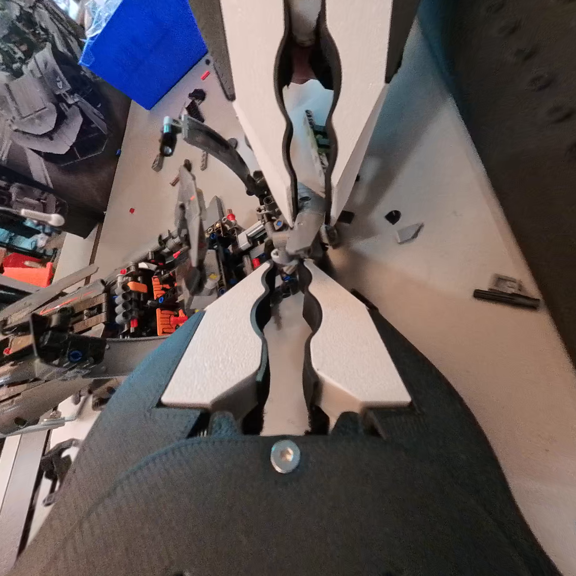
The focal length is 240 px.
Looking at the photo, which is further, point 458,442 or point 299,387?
point 299,387

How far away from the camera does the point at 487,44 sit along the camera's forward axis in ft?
0.448

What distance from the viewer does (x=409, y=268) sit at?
14.5cm

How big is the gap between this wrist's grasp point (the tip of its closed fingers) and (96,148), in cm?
52.1

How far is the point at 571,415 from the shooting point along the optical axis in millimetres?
98

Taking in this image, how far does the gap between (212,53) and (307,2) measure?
50 millimetres

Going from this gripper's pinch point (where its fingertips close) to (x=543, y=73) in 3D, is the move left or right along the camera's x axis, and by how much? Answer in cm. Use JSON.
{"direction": "right", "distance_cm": 12.4}

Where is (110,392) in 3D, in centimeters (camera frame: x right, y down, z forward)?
(-14.2, 8.4, 19.4)

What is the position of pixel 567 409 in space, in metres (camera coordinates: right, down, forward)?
(0.114, 0.050, 0.099)

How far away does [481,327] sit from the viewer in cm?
12.0

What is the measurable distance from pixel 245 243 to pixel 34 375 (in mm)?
189

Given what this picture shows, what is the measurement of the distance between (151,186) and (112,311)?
0.254 metres

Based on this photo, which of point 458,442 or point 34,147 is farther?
point 34,147

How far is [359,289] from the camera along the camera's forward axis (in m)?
0.158

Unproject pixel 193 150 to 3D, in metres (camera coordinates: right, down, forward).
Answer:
(-0.128, -0.187, 0.327)

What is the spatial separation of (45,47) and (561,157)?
27.73 inches

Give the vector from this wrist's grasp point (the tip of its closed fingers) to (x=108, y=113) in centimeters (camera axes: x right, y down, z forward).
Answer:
(-35.8, -33.4, 33.1)

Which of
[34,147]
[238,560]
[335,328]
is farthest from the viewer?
[34,147]

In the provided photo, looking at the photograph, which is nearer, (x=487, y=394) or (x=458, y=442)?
(x=458, y=442)

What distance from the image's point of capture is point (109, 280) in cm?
22.1

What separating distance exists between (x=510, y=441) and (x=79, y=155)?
2.063 ft

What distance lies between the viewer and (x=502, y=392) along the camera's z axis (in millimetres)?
110

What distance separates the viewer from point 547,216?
0.108 metres

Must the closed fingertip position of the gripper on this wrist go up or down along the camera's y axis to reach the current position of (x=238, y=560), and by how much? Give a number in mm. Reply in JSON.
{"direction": "down", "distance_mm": 58}

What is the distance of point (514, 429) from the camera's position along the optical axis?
0.344ft

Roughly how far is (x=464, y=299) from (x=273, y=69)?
0.142m

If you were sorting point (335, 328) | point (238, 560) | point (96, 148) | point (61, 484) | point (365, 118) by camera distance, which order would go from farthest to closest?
point (96, 148) > point (61, 484) > point (365, 118) > point (335, 328) > point (238, 560)
